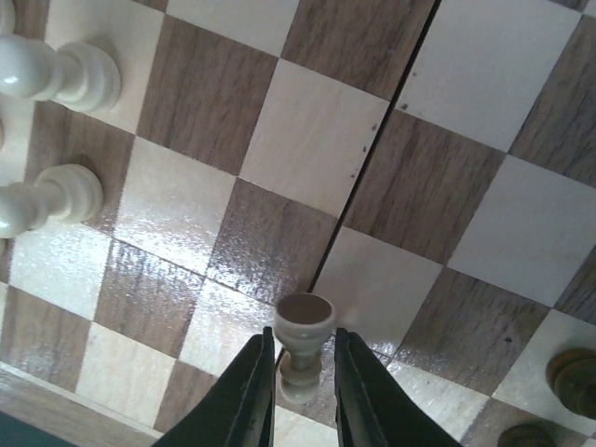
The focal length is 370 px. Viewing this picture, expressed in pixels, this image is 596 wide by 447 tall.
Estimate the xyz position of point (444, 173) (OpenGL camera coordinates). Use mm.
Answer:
(36, 12, -87)

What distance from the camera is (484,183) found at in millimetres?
86

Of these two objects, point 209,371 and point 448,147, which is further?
point 209,371

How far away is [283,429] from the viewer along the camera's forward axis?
114 mm

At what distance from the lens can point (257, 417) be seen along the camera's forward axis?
65 millimetres

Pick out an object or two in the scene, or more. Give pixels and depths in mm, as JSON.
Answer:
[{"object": "pale pawn", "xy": [304, 324], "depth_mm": 89}]

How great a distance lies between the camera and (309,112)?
8.7cm

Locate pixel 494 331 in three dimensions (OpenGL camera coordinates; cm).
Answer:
(5.3, -2.9, -9.6)

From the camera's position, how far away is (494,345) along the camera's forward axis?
9.7cm

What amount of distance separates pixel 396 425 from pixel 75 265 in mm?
100

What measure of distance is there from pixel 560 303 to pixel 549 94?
5.1cm

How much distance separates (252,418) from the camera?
0.06 m

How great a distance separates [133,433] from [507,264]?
0.13m

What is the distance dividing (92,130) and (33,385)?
3.64 inches

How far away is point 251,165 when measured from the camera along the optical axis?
0.09 metres

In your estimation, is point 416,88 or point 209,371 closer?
point 416,88

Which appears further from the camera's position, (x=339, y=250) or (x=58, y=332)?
(x=58, y=332)

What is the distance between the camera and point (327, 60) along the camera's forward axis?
0.08 metres
